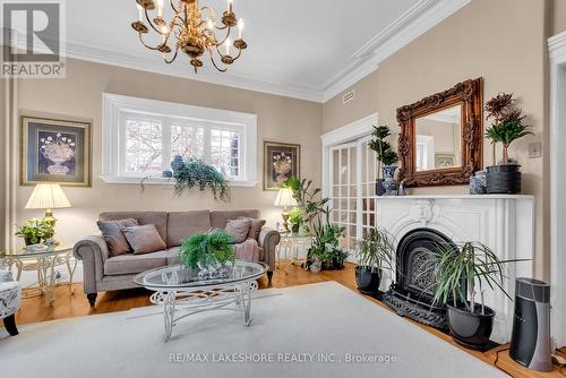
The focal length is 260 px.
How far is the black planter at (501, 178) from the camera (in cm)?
195.2
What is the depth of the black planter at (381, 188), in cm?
316.3
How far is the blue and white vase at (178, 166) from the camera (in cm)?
389.1
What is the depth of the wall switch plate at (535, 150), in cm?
198.0
